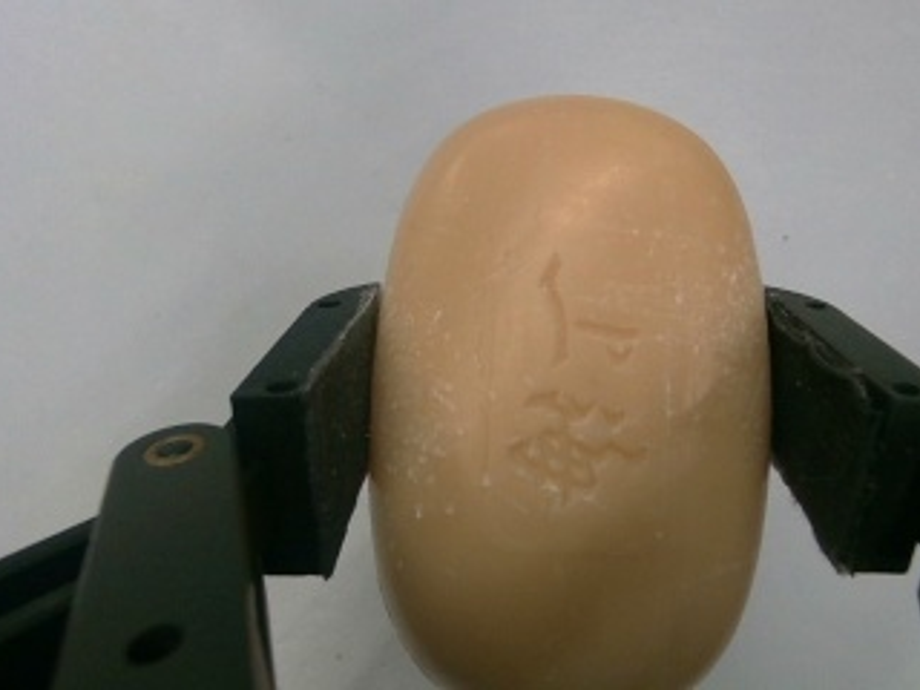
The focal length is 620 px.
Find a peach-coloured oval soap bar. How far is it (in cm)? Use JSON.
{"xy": [570, 458], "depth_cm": 8.1}
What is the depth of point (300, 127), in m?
0.182
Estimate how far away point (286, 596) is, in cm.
14.7
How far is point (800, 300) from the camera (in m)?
0.100
